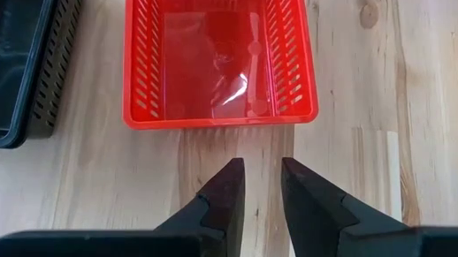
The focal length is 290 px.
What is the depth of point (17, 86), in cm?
21.0
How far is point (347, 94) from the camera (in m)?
0.237
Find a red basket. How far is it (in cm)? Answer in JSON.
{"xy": [218, 71], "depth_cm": 23.0}
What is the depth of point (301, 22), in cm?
18.3
